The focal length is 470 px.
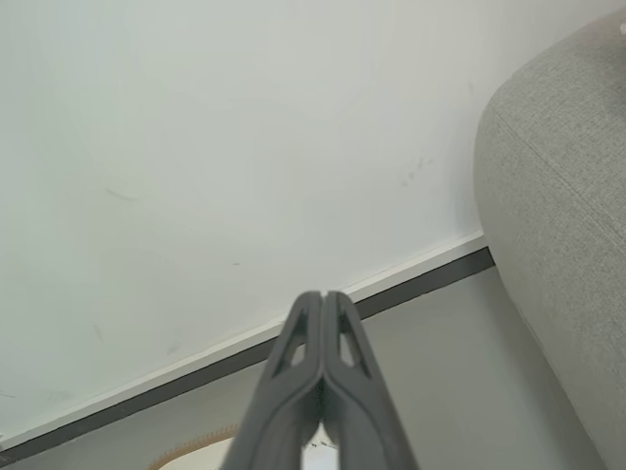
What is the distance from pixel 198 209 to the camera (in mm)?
652

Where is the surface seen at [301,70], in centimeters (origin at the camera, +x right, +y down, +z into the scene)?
(-1.5, -19.2, 55.9)

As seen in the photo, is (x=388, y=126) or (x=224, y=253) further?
(x=224, y=253)

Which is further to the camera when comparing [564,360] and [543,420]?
[543,420]

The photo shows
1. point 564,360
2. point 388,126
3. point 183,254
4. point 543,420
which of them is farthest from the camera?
point 183,254

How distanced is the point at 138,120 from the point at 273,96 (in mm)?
168

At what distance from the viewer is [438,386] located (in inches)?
23.86

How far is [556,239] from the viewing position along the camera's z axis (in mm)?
299

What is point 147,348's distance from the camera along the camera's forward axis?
797mm

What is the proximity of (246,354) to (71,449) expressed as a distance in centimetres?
43.6

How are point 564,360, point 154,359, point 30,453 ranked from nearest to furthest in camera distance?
point 564,360 → point 154,359 → point 30,453

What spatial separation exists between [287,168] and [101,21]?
264mm

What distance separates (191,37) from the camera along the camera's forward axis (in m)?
0.54

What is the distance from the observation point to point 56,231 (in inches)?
26.09

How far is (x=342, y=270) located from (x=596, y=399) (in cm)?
46.8

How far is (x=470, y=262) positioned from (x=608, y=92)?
429mm

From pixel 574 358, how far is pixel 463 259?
0.42 m

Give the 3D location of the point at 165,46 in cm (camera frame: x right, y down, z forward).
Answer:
(-16.7, -21.2, 53.9)

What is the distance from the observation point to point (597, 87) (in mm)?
320

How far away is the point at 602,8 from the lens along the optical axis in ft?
1.72

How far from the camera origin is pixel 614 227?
251 millimetres

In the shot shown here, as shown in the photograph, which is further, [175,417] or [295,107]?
[175,417]

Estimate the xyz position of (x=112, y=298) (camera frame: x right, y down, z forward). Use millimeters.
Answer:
(-320, 101, 733)
